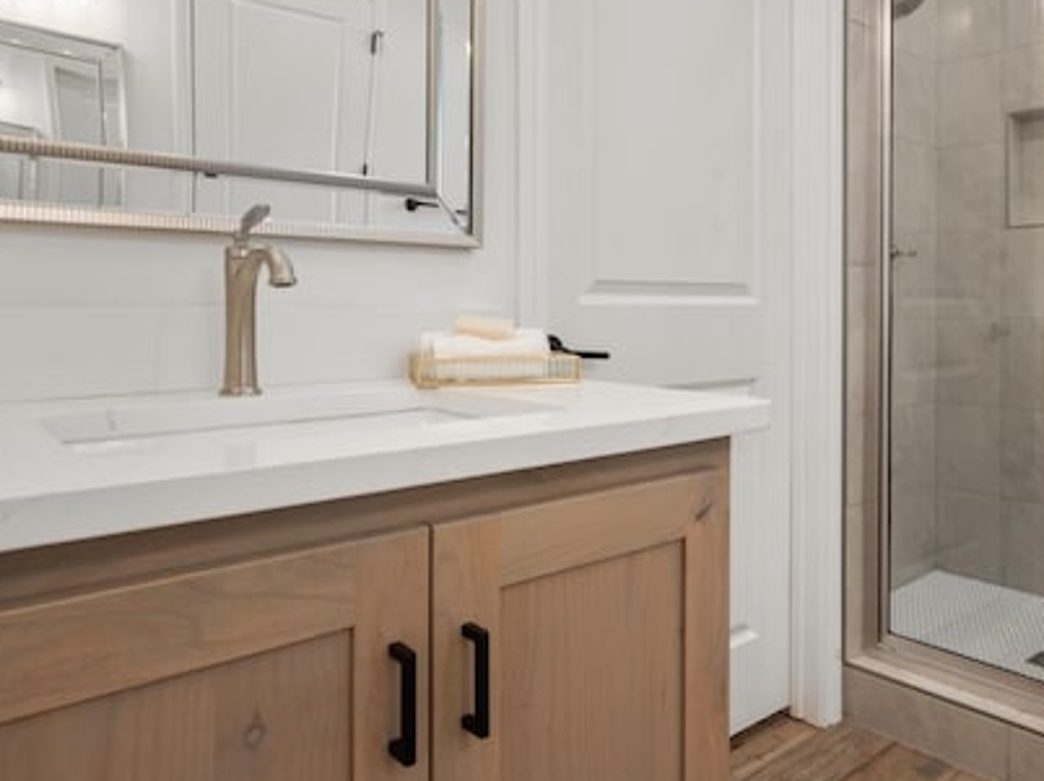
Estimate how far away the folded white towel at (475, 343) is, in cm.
124.4
